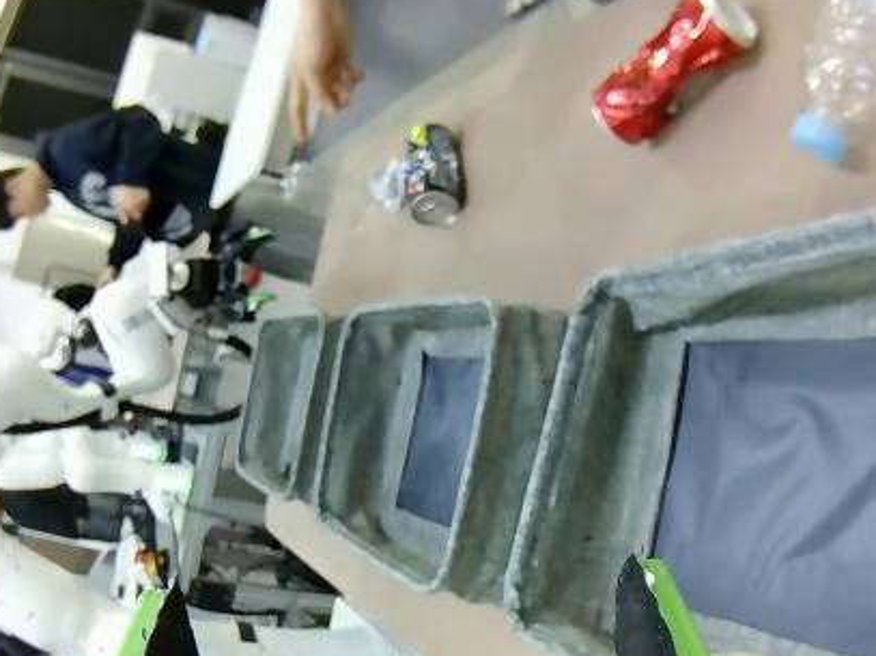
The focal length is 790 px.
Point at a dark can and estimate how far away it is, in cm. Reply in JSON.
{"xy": [433, 190], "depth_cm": 78.3}
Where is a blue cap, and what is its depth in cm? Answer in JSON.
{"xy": [816, 132], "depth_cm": 34.8}
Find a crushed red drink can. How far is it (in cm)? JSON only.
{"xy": [711, 33], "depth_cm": 43.3}
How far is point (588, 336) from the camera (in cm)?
46.8
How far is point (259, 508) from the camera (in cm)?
256.7
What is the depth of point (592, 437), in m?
0.475
